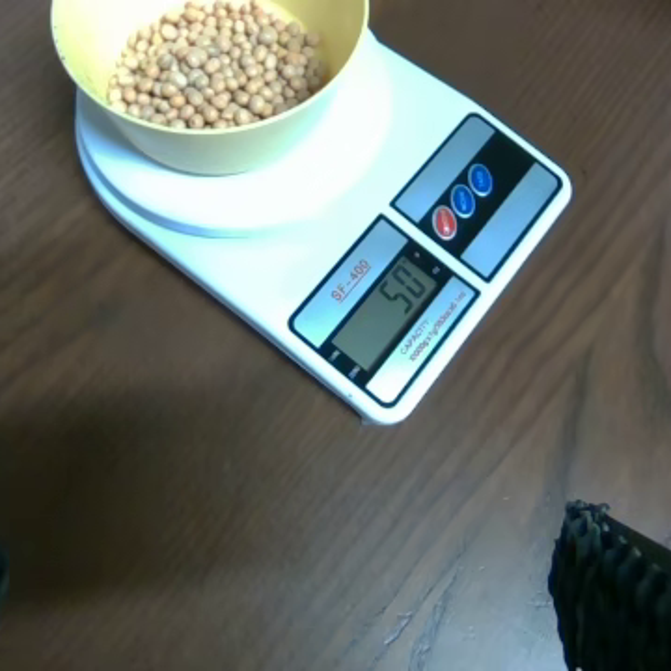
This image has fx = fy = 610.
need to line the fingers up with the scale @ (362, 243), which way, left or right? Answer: The lateral correction needed for the scale @ (362, 243) is to the right.
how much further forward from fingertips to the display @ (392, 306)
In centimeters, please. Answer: Along the tool axis, the display @ (392, 306) sits beyond the tool tip by 16.3cm.
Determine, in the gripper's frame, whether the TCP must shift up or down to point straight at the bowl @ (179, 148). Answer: In the gripper's frame, pointing straight at the bowl @ (179, 148) requires the gripper to move up.
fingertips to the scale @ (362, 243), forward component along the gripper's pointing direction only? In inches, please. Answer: The along-axis distance from the fingertips to the scale @ (362, 243) works out to 7.1in.
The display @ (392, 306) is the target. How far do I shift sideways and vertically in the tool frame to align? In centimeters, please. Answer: The alignment correction needed for the display @ (392, 306) in the gripper's frame is 4.7cm to the right and 2.8cm down.
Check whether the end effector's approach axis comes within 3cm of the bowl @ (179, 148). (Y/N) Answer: N
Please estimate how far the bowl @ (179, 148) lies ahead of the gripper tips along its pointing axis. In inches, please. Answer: Projected onto the approach axis, the distance from the fingertips to the bowl @ (179, 148) comes to 6.3in.
